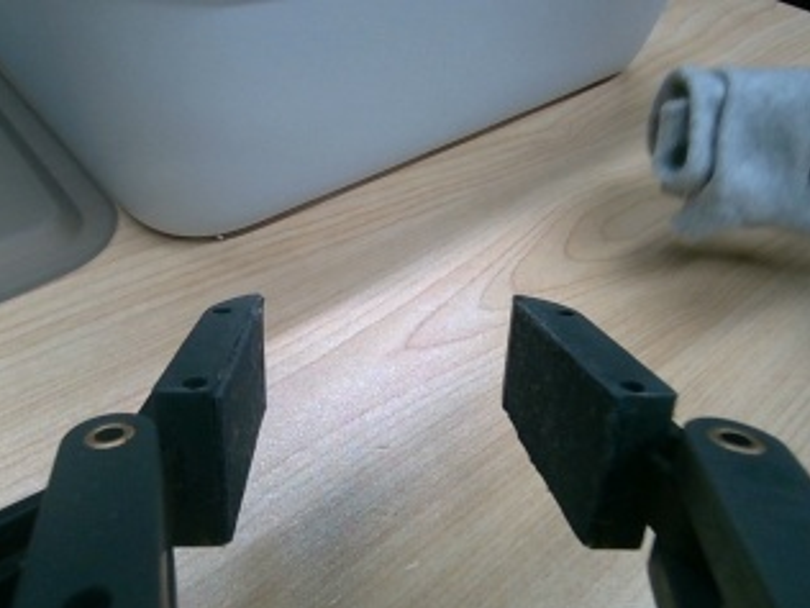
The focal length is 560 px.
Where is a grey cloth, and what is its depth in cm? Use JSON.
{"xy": [747, 124], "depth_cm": 16.4}
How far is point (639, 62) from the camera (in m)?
0.32
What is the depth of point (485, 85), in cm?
21.9
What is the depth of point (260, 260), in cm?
17.8
